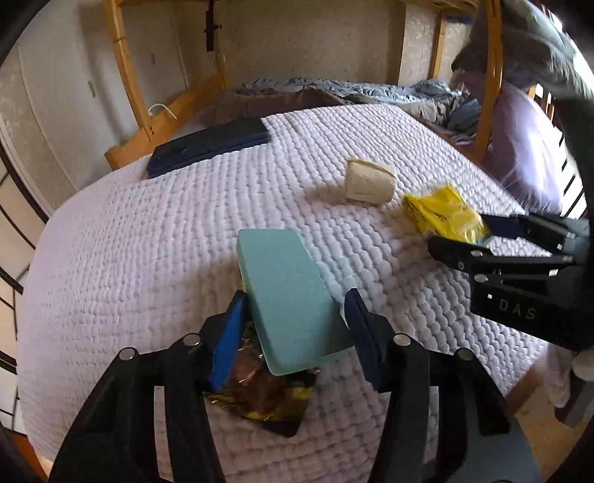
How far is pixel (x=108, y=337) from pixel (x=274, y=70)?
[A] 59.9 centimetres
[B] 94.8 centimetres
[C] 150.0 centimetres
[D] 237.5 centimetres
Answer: D
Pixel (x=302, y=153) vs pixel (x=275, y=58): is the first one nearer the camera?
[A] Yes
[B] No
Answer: A
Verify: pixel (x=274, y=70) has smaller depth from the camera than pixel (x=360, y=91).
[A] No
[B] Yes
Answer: A
